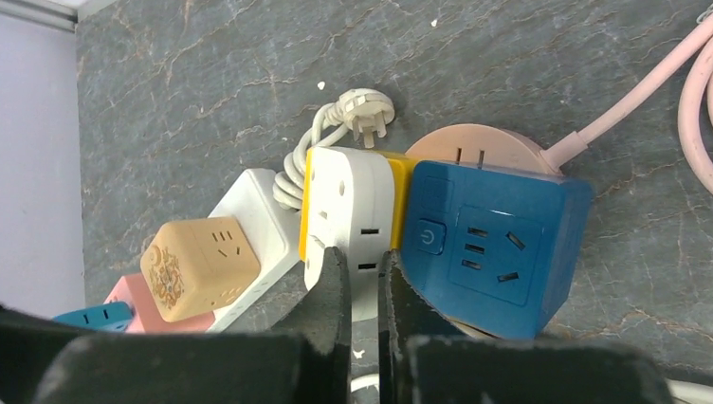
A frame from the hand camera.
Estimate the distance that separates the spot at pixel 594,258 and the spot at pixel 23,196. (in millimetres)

732 millimetres

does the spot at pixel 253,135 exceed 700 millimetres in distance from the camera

no

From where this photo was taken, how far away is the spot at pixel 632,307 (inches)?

7.7 inches

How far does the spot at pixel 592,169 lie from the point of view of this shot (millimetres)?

205 millimetres

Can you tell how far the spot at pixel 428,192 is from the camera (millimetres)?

145 millimetres

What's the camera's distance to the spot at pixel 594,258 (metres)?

0.205 metres

